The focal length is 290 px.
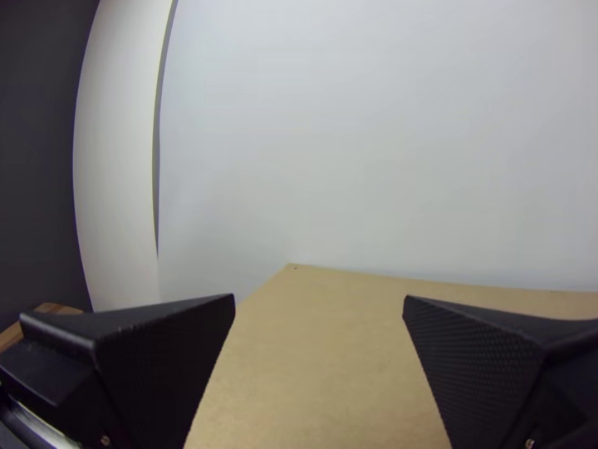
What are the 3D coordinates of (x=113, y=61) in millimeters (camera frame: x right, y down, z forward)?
(-639, -549, 701)

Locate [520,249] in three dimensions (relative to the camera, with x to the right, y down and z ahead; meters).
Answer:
(0.453, 0.050, 0.461)

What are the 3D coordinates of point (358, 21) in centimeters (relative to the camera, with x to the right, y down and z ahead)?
(11.1, -41.0, 46.2)

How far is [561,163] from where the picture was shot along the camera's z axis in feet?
1.300

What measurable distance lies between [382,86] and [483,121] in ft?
0.689

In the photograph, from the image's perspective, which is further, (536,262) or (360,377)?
(536,262)

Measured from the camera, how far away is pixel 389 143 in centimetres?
51.0

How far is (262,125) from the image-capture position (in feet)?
1.903

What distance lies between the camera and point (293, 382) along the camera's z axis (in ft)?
0.862

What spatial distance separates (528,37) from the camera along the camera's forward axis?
35.1 centimetres

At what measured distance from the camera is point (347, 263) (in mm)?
581

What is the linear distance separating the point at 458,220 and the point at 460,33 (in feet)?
1.260

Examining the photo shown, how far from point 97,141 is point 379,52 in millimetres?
901

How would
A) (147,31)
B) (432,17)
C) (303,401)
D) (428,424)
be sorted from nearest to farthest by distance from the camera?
1. (428,424)
2. (303,401)
3. (432,17)
4. (147,31)

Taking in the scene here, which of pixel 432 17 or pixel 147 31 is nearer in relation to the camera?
pixel 432 17

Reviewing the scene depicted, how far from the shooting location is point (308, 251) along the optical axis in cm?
60.2

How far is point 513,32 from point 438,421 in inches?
26.77

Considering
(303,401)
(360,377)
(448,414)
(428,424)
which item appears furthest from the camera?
(360,377)

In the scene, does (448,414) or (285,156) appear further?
(285,156)

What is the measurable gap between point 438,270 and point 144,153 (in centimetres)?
79.6

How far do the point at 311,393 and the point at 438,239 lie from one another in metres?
0.400

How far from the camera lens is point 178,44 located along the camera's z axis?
60.2cm

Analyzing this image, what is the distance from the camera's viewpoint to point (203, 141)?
2.071 ft
